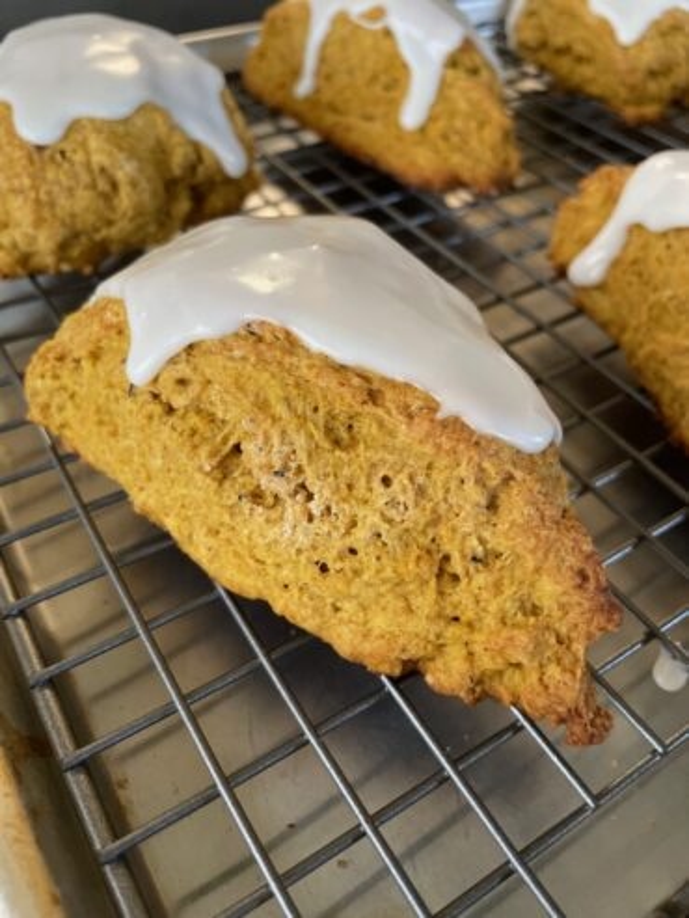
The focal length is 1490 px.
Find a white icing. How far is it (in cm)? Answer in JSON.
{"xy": [330, 313], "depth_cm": 23.3}
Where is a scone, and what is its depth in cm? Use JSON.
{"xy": [339, 453], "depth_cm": 22.8}
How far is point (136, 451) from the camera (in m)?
0.24
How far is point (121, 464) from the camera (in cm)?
24.8
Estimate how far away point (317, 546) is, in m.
0.23
